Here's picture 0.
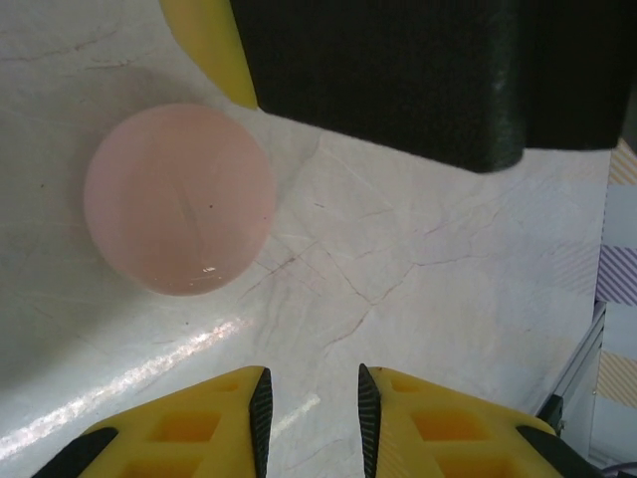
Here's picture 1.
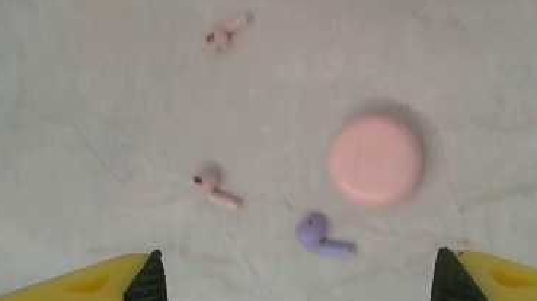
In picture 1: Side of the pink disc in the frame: right.
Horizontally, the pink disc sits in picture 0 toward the left.
